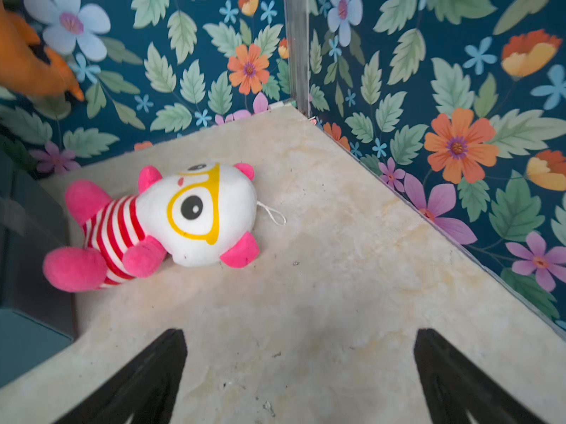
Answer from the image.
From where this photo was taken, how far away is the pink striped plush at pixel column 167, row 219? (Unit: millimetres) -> 233 millimetres from the camera.
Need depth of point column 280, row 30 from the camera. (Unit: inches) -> The depth is 17.5 inches.
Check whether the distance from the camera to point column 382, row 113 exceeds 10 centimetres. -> yes
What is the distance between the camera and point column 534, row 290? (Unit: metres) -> I'd say 0.266 metres.
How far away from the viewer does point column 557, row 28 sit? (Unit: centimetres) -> Around 17.8 centimetres.
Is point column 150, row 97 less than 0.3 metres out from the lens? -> no
